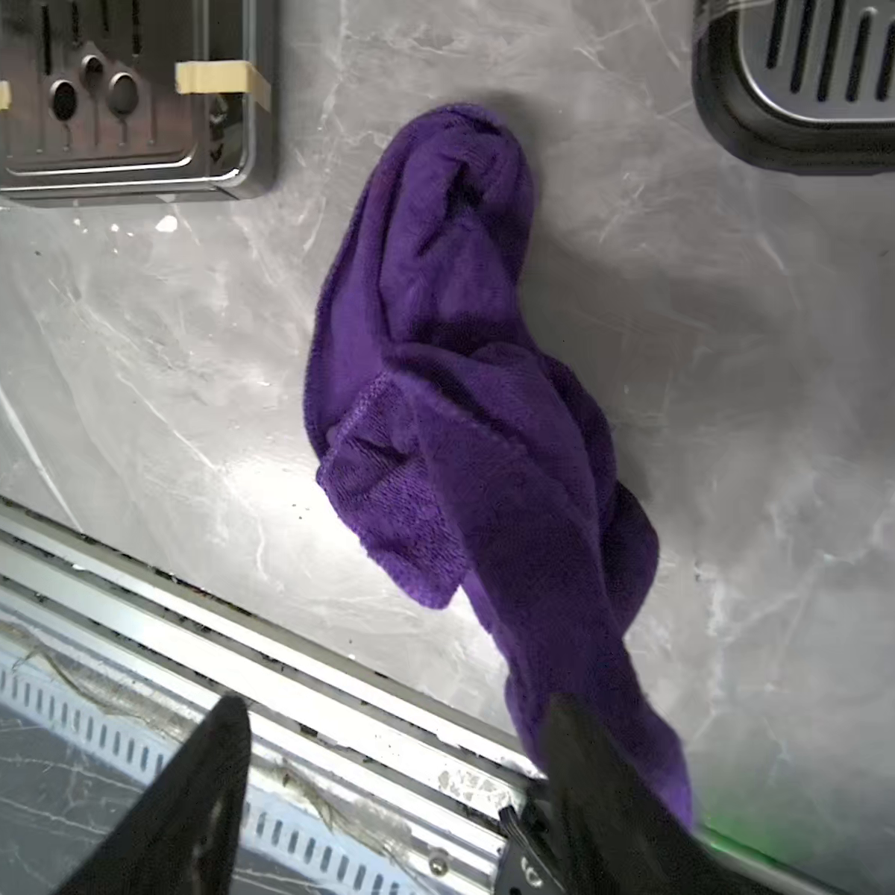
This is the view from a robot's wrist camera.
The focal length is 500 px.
### Tell the distance of the fingers tips to the cloth at column 442, row 350.
(a) 13.0 centimeters
(b) 19.5 centimeters
a

